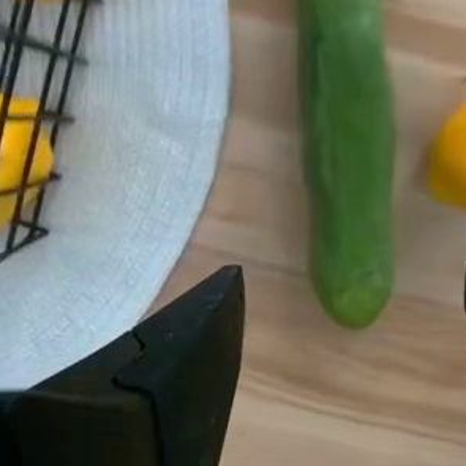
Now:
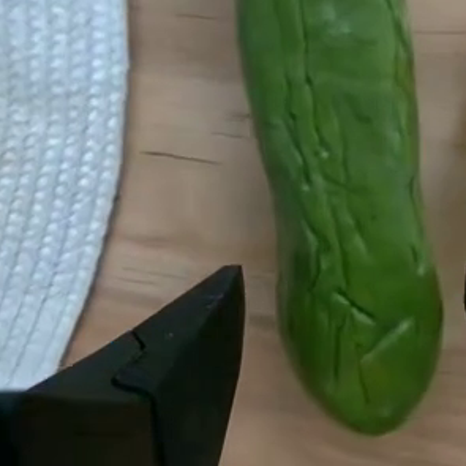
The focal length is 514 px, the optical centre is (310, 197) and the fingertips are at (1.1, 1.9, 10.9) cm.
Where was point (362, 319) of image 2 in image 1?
[356, 269]
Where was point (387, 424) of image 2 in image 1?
[362, 323]
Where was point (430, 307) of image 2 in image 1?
[388, 268]
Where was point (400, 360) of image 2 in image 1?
[372, 291]
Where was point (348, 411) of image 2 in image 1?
[344, 314]
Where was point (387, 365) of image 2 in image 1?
[365, 293]
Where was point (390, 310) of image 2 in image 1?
[369, 267]
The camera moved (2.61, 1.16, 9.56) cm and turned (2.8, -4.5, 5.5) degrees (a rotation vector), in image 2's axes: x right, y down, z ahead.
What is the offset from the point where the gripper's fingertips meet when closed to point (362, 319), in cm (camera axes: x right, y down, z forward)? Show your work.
Same point in image 1: (356, 269)
Lens distortion: small
With the camera's turn undone = (356, 269) rotated by (-2.8, 4.5, -5.5) degrees = (406, 289)
Disparity in x = 406 - 362 = 44 px
Pixels from centre = 406 - 310 = 96 px
Depth = (focal length * move right - pixels from centre * move ahead) / disparity = (514 * 2.61 - 96 * 9.56) / 44 = (1341.54 - 917.76) / 44 = 423.78 / 44 = 9.6 cm
Right of the camera = (x - centre x) * depth / focal length = (362 - 310) * 9.6 / 514 = 1.0 cm
Down from the camera = (y - centre y) * depth / focal length = (319 - 197) * 9.6 / 514 = 2.3 cm
Offset = (right, down, depth) - fingertips = (1.0, 2.3, 9.6) - (1.1, 1.9, 10.9) = (-0.1, 0.4, -1.3) cm
Between the fingers? yes
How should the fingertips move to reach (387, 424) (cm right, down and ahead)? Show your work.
Same point in image 1: (362, 323)
Lens distortion: small
With the camera's turn undone = (362, 323) rotated by (-2.8, 4.5, -5.5) degrees = (418, 344)
Disparity in y = 344 - 424 = -80 px
Pixels from centre = 344 - 197 = 147 px
Depth = (focal length * move down - pixels from centre * move ahead) / disparity = (514 * 1.16 - 147 * 9.56) / (-80) = (596.24 - 1405.32) / (-80) = -809.08 / (-80) = 10.1 cm
Right of the camera = (x - centre x) * depth / focal length = (387 - 310) * 10.1 / 514 = 1.5 cm
Down from the camera = (y - centre y) * depth / focal length = (424 - 197) * 10.1 / 514 = 4.5 cm
Offset = (right, down, depth) - fingertips = (1.5, 4.5, 10.1) - (1.1, 1.9, 10.9) = (0.4, 2.6, -0.8) cm
Between the fingers? no
